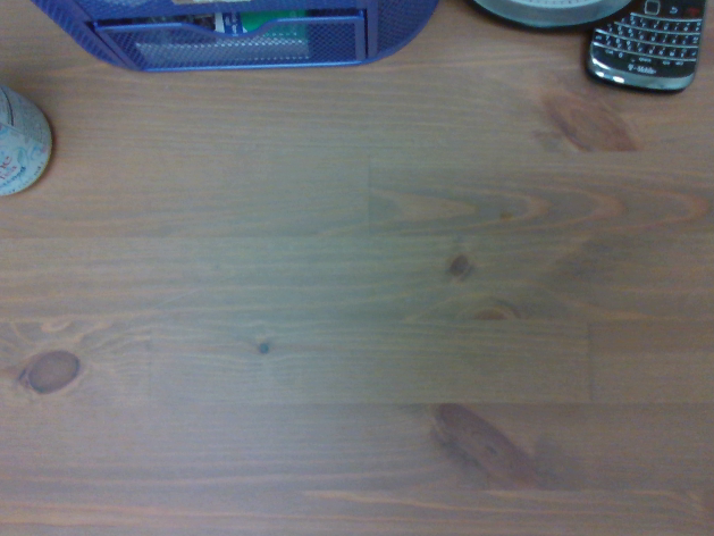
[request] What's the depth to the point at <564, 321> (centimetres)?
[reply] about 37.2 centimetres
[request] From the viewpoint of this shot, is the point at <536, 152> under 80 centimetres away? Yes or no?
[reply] yes
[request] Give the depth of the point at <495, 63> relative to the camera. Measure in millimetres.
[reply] about 376 millimetres
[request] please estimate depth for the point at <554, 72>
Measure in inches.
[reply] about 14.8 inches
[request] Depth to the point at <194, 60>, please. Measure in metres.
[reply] about 0.366 metres
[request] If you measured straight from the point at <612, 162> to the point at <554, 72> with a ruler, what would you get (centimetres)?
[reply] about 5.9 centimetres
